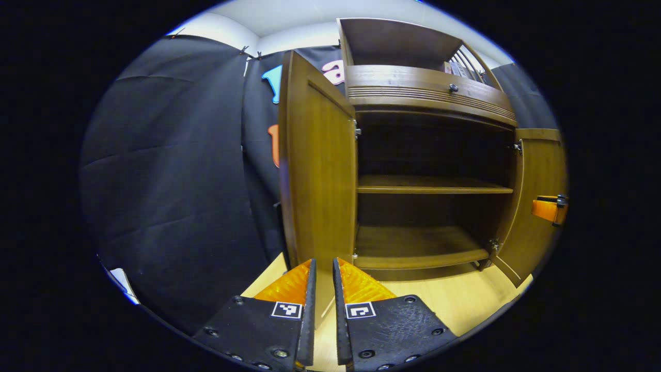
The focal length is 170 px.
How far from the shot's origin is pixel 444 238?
0.525 metres

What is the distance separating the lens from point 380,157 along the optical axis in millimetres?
656

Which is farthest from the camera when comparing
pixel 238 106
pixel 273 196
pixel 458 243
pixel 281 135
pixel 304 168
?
pixel 273 196

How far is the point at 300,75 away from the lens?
11.8 cm

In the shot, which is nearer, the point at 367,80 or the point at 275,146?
the point at 367,80

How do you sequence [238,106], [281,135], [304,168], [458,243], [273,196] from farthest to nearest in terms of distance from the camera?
1. [273,196]
2. [238,106]
3. [458,243]
4. [304,168]
5. [281,135]

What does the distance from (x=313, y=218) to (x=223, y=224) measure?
666 mm

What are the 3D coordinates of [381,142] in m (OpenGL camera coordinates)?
(0.213, 0.209, -0.635)

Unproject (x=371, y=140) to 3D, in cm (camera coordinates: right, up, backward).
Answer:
(17.2, 21.8, -63.9)

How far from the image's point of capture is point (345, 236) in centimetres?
31.7

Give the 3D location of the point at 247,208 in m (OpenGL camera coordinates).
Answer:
(-0.409, -0.121, -0.742)

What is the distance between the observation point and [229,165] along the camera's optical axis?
0.641 metres

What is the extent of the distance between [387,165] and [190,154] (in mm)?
814

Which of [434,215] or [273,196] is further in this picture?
[273,196]

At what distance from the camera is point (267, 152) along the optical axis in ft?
2.560

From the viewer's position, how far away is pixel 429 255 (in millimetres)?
448

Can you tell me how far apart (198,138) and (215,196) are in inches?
11.46

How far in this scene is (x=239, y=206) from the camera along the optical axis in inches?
27.61

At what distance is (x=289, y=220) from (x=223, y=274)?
0.819m

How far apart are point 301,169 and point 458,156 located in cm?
75.1

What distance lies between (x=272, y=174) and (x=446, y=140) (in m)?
0.858

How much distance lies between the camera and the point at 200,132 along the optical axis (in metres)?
0.489

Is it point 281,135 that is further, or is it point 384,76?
point 384,76
